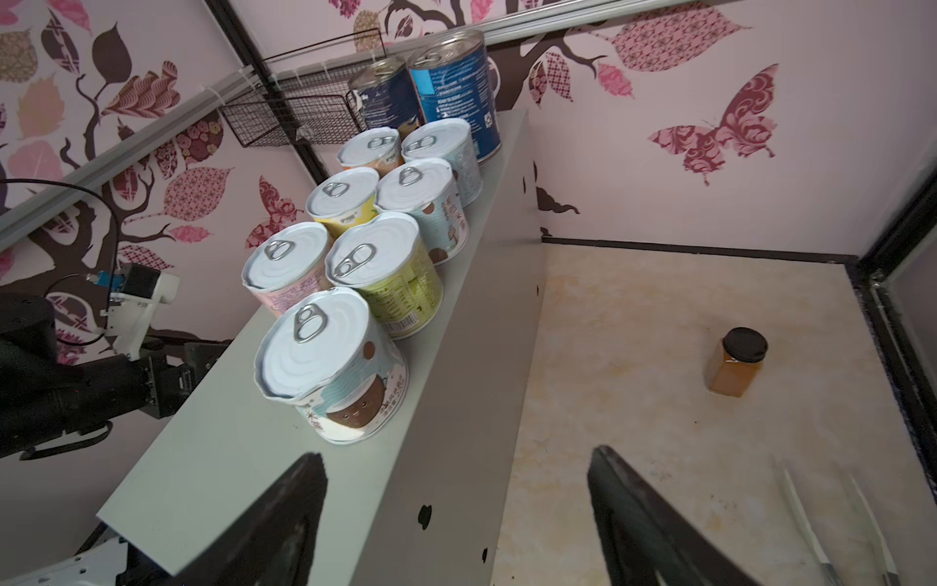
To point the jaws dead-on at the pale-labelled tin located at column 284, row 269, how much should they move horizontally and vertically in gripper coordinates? left by 13.1 cm, then down by 2.4 cm
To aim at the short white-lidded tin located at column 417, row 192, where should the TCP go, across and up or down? left by 2.8 cm, then up by 2.3 cm
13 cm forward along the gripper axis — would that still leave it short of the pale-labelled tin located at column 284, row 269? yes
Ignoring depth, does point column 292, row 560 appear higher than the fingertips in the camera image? no
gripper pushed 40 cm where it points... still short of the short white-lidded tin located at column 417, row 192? no
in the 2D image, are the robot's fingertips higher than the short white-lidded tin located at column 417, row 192 no
